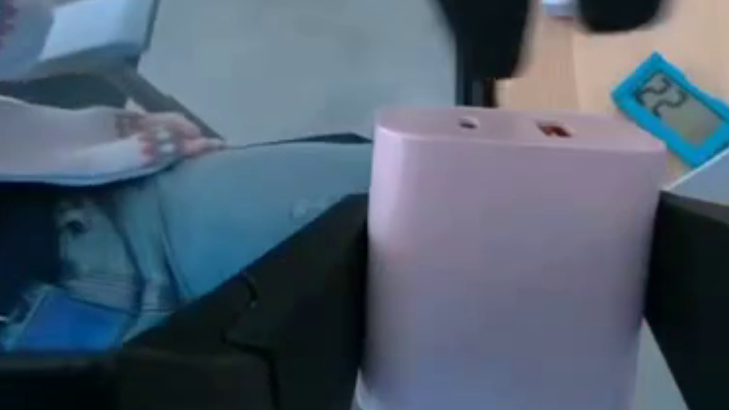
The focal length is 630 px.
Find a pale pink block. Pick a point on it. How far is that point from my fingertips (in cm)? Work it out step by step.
Where the fingertips would meet: at (507, 222), depth ≈ 10.9 cm
Pale pink block: at (508, 292), depth ≈ 8.6 cm
Ahead = object depth - fingertip depth = 8.6 - 10.9 = -2.3 cm
Right of the fingertips ≈ -0.2 cm
Down from the fingertips ≈ 0.6 cm
Straight-line distance = √(ahead² + right² + down²) = √((-2.3)² + (-0.2)² + 0.6²) = 2.4 cm
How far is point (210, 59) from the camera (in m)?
1.854
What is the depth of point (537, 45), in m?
0.397
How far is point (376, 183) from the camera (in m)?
0.089
